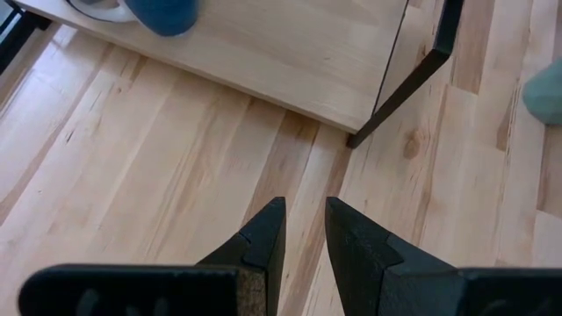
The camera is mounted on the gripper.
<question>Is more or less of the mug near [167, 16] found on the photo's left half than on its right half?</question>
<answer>More.</answer>
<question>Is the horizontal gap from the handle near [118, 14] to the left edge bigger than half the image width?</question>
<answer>No.</answer>
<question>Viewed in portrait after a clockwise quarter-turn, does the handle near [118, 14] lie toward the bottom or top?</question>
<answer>Top.</answer>
